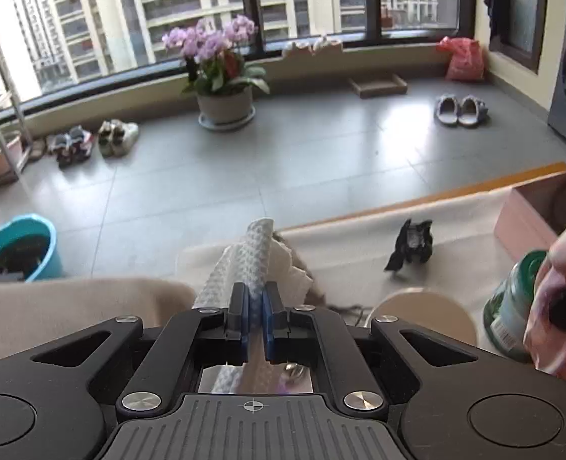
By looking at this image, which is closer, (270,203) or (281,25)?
(270,203)

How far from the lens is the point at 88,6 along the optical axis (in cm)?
153.7

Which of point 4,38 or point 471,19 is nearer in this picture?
point 4,38

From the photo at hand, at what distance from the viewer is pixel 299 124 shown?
170.2 centimetres

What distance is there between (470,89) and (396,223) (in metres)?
1.902

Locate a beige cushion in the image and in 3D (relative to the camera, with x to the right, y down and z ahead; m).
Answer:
(24, 322), at (-0.164, 0.063, 0.196)

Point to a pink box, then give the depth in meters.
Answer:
(553, 211), 0.383 meters

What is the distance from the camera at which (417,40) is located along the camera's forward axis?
1.970 meters

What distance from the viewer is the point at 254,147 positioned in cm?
159.1

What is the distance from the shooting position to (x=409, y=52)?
1.963 metres

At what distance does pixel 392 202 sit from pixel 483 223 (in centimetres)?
86.8

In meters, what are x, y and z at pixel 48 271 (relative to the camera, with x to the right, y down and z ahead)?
(-0.702, 0.138, 0.979)

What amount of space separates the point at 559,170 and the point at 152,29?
1961mm

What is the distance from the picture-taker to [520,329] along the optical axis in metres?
0.254

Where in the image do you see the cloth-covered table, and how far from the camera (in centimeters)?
(351, 251), 40.8 centimeters

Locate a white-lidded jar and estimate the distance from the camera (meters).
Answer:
[427,312], 0.231 meters

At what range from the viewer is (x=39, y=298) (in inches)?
8.31

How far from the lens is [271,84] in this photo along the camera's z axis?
1.956m

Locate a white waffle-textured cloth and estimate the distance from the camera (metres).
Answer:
[246,261], 0.158 metres

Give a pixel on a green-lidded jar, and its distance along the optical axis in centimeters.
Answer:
[517, 302], 25.3 centimeters

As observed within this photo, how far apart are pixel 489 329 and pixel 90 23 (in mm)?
2143

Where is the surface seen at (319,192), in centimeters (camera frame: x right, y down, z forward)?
(13.1, -13.4, 133.9)
